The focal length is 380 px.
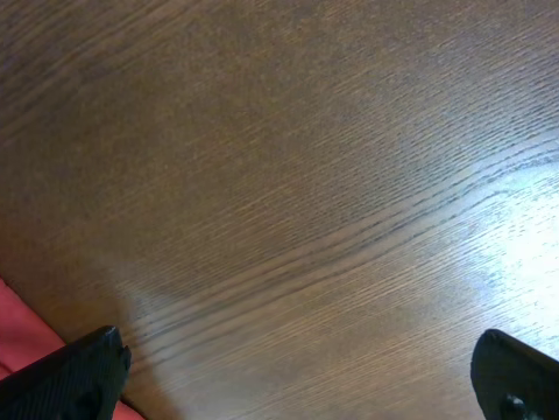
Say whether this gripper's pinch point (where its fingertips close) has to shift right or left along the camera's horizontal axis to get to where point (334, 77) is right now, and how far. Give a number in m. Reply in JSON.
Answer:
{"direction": "right", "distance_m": 0.025}

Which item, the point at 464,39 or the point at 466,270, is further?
the point at 466,270

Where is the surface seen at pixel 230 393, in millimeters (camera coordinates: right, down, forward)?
(-35, 132, 274)

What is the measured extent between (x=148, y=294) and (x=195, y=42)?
155mm

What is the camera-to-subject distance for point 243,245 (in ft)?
0.773

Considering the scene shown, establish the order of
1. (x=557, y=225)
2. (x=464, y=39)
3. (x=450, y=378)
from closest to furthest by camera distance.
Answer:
(x=464, y=39)
(x=557, y=225)
(x=450, y=378)

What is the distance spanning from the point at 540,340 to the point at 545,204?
0.335 feet

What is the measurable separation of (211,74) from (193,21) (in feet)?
0.087

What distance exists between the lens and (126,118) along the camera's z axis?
8.36 inches

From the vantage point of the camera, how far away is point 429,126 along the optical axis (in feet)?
0.689

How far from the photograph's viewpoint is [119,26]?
0.648ft

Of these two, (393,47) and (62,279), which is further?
(62,279)

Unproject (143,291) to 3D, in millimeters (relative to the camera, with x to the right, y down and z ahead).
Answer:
(-87, 52, 247)

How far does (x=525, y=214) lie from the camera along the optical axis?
225 mm

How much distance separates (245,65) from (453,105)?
0.117 meters

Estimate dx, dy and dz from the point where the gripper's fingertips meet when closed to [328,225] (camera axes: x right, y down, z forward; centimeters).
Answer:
(2.6, -2.5, 13.5)

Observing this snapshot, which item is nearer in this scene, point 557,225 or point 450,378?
point 557,225

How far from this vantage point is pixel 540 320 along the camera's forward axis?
0.820ft

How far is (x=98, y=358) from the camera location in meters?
0.086

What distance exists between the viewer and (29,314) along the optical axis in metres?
0.248

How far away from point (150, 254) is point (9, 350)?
0.093 metres

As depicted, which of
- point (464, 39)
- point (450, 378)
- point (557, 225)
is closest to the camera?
point (464, 39)

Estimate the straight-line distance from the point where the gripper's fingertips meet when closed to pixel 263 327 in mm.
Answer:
166

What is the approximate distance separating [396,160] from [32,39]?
0.206m

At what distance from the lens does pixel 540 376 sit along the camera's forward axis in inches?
2.67

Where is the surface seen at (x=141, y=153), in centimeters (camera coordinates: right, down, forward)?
(-7.8, -3.2, 21.8)

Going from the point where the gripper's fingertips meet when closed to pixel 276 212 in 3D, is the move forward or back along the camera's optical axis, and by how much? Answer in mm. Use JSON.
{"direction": "forward", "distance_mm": 133}
